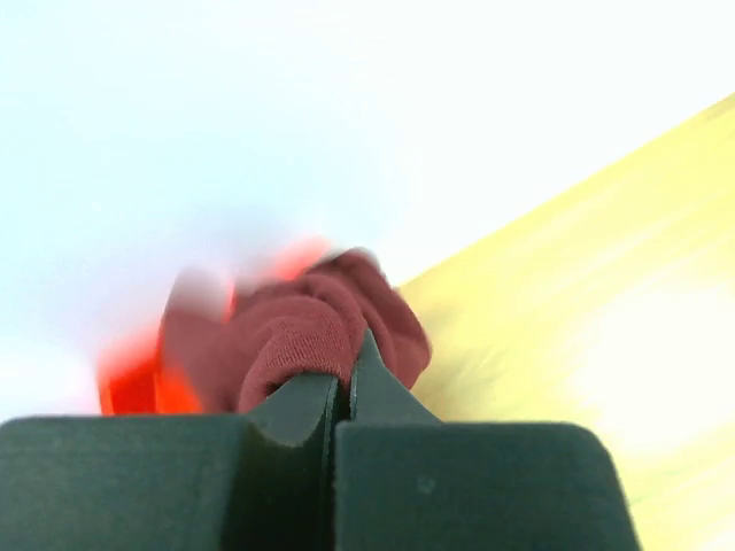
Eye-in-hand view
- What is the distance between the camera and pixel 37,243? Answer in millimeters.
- ~307 millimeters.
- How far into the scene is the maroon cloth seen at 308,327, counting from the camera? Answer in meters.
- ~0.116 meters.
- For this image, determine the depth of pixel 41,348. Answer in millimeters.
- ~420 millimeters.
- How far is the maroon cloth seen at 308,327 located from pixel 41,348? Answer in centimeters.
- ~42.6 centimeters.
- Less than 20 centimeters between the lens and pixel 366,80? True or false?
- False.
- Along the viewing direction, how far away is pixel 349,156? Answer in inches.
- ~14.6 inches.
